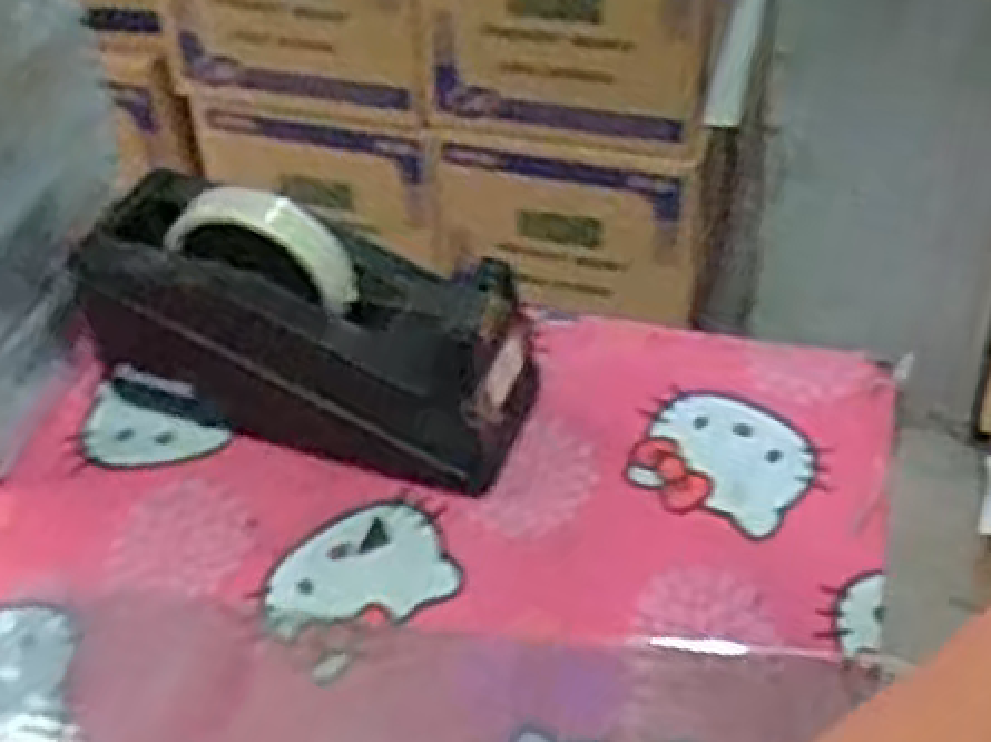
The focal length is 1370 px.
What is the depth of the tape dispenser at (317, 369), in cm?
62.9
